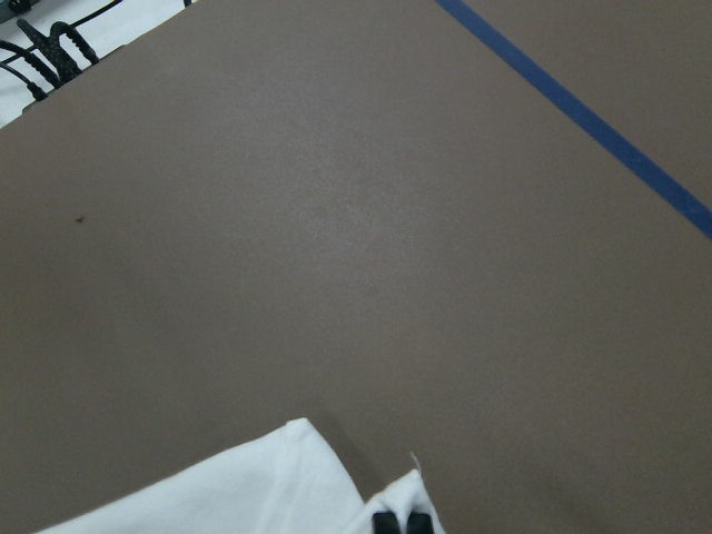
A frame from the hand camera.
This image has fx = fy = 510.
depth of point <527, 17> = 26.3 cm.
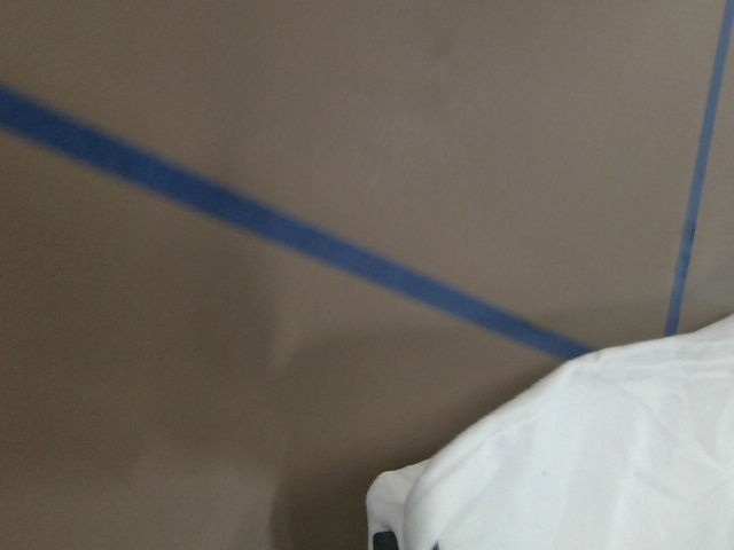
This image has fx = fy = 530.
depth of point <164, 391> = 15.7 cm.
